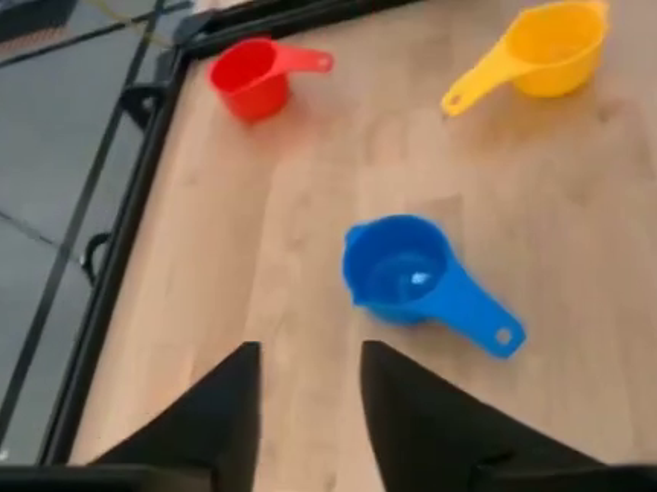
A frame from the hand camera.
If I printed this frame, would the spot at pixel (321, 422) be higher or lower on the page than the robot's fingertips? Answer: In the frame, the spot at pixel (321, 422) appears lower than the robot's fingertips.
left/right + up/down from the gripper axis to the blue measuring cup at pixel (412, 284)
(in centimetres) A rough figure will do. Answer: Move the gripper 10 centimetres right and 8 centimetres down.
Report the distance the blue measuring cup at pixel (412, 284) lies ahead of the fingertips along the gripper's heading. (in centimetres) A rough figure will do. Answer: 27 centimetres from the fingertips.
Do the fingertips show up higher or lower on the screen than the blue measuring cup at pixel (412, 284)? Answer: The fingertips are lower in the picture.
